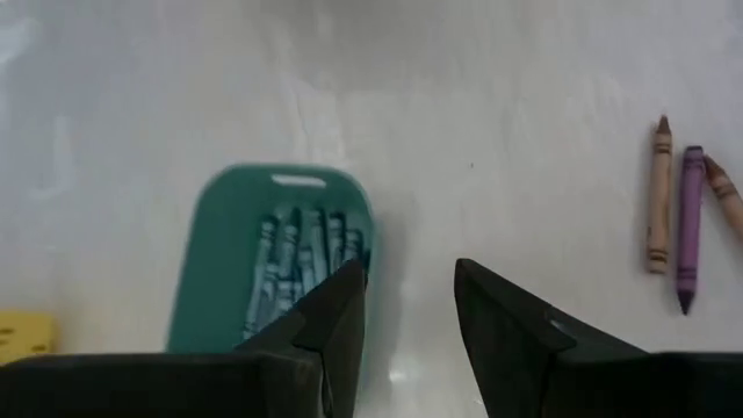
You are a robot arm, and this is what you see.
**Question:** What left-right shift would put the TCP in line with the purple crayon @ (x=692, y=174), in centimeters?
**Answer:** right: 16.6 centimeters

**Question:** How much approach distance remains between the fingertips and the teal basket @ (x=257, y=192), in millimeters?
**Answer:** approx. 130 millimeters

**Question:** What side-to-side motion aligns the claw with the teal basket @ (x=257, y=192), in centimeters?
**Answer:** left: 8.5 centimeters

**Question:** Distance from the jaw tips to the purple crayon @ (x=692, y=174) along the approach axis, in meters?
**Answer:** approx. 0.106 meters

